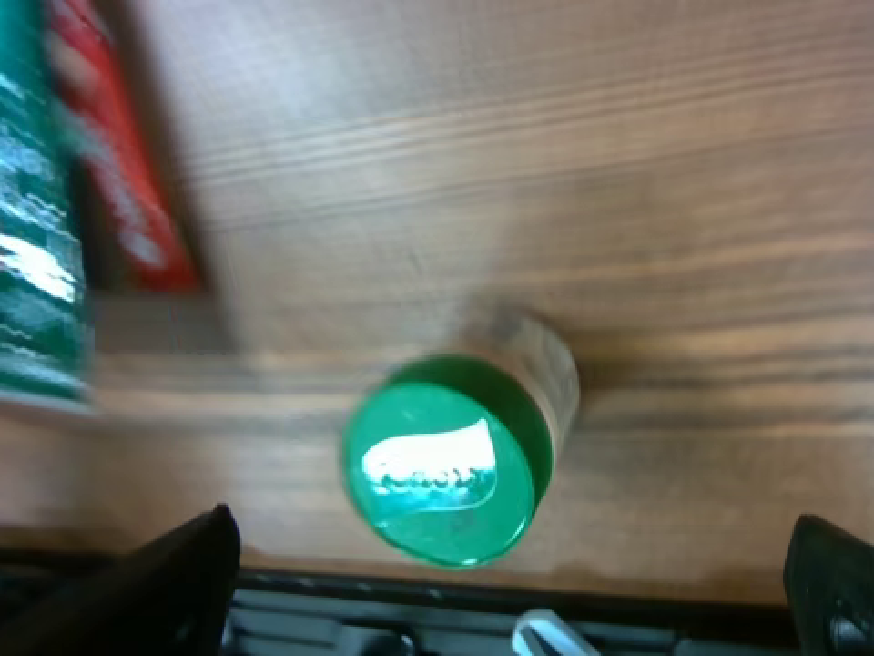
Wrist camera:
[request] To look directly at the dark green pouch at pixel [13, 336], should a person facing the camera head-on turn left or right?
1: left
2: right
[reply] 2
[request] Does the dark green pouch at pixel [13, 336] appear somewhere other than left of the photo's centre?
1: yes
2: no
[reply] 2
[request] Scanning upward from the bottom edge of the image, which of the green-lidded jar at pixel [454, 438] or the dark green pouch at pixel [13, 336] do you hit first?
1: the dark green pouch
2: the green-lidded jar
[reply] 2
